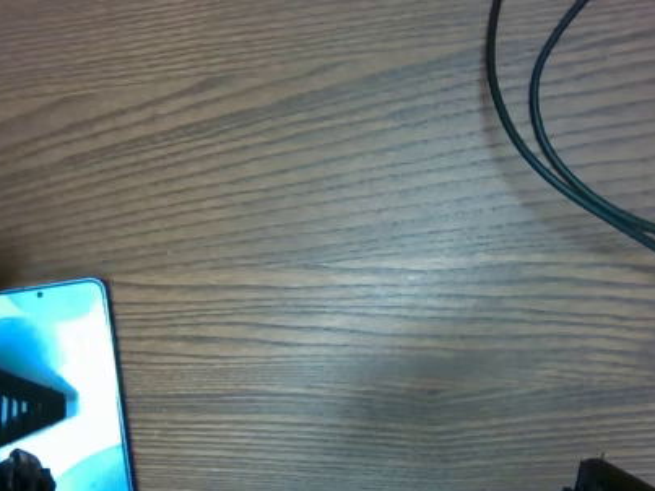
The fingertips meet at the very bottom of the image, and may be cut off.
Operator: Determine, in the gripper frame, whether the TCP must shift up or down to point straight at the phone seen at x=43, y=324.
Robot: down
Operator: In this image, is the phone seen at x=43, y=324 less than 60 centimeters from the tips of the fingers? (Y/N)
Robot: Y
